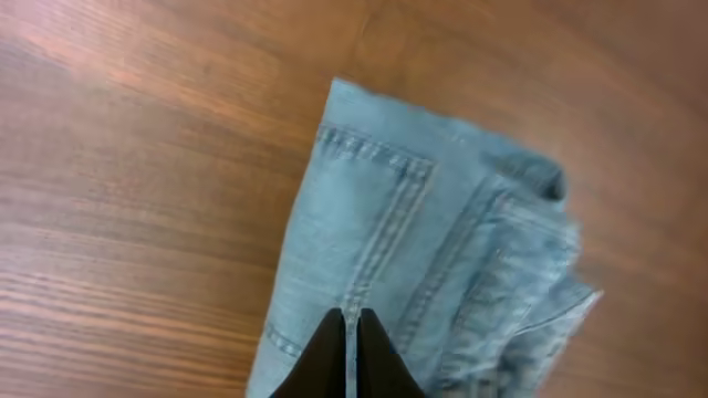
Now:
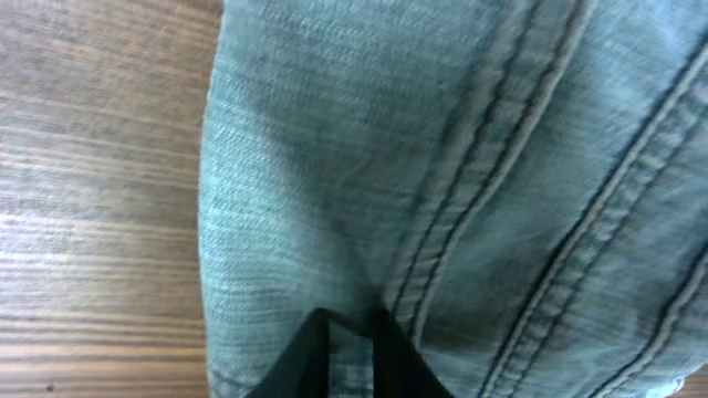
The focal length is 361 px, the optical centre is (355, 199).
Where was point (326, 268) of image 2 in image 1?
[331, 290]
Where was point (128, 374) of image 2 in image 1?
[219, 347]
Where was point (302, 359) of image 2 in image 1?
on the gripper
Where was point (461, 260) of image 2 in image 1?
[397, 292]
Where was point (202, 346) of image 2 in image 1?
[259, 335]
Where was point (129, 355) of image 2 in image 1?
[222, 335]
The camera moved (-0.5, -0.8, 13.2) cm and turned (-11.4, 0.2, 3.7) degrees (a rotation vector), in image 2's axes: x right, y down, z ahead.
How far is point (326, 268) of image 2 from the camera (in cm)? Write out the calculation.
Match in image 1: (331, 290)
Lens distortion: small
With the camera's turn undone = (331, 290) rotated by (11.4, -0.2, -3.7) degrees = (334, 218)
Shift in y = 218 - 268 = -50 px
Pixels from centre = 218 - 199 = 19 px
Depth = (focal length · move down - pixels from centre · move ahead) / shift = (361 · (-0.8) - 19 · 13.2) / (-50) = (-288.8 - 250.8) / (-50) = -539.6 / (-50) = 10.8 cm
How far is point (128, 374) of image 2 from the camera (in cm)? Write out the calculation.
Match in image 1: (219, 347)
Lens distortion: small
With the camera's turn undone = (219, 347) rotated by (11.4, -0.2, -3.7) degrees = (233, 276)
Shift in x = 233 - 128 = 105 px
Pixels from centre = 233 - 355 = -122 px
Depth = (focal length · move right - pixels from centre · move ahead) / shift = (361 · (-0.5) - (-122) · 13.2) / 105 = (-180.5 - (-1610.4)) / 105 = 1429.9 / 105 = 13.6 cm
